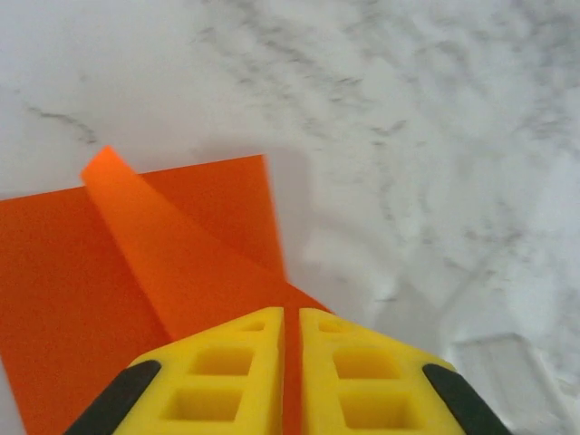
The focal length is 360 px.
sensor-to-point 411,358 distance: 6.6 cm
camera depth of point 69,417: 10.4 cm
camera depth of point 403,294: 20.7 cm
